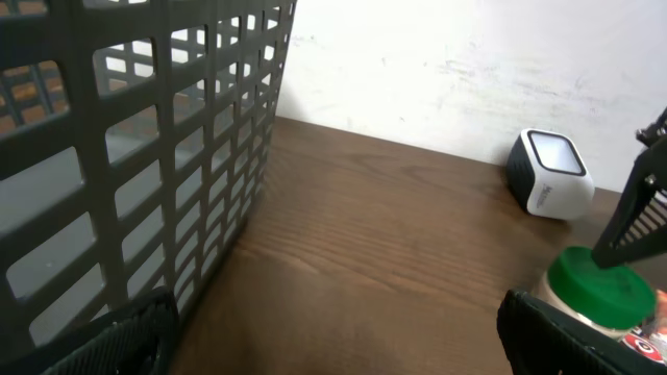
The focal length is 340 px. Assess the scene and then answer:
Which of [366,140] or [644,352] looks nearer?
[644,352]

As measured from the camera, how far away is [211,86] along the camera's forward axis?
0.468 feet

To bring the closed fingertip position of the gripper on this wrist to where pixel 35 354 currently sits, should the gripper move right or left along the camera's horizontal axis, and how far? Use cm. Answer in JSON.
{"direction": "left", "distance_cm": 5.2}

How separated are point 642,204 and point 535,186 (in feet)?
0.805

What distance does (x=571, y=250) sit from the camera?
10.75 inches

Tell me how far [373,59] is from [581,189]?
14.05 inches

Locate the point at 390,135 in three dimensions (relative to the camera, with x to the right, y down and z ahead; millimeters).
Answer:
(99, -95, 616)

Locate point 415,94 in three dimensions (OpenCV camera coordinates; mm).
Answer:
(134, -159, 570)

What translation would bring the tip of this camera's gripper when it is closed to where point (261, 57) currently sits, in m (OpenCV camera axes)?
(-0.043, -0.111, 0.105)

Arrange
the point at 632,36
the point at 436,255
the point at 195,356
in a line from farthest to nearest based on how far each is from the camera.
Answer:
1. the point at 632,36
2. the point at 436,255
3. the point at 195,356

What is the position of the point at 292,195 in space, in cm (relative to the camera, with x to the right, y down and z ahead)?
(-5.5, 0.9, 42.7)

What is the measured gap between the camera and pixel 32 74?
12.81 inches

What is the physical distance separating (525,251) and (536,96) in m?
0.273

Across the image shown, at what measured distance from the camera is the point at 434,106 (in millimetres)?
575

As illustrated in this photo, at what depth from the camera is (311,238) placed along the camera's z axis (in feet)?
1.197

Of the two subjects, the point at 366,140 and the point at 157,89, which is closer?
the point at 157,89

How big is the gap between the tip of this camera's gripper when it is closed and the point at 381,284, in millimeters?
244

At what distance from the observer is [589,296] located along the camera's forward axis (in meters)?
0.241

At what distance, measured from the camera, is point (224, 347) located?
250mm

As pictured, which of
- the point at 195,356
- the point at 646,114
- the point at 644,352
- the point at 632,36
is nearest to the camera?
the point at 195,356

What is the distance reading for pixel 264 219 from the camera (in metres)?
0.379

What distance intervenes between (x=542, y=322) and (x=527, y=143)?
48.7 centimetres

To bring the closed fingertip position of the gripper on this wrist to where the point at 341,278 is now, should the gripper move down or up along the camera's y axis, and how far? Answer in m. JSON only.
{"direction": "down", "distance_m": 0.053}

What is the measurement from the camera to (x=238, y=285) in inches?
11.71

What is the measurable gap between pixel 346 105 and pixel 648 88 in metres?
0.461

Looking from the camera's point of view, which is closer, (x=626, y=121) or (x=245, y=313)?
(x=245, y=313)

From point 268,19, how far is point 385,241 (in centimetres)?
26.3
